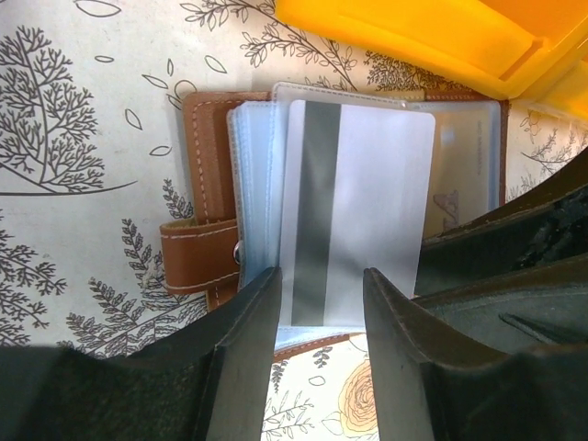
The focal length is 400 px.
Say someone nudges the open brown leather card holder at 204,138 straight toward the middle of the picture. Would it slide right or left?
[1] right
[2] left
Answer:
[1]
Would a gripper entering from the left border of the photo reach the open brown leather card holder at 204,138 sooner than one entering from the right border?
[1] no
[2] yes
Answer:
[2]
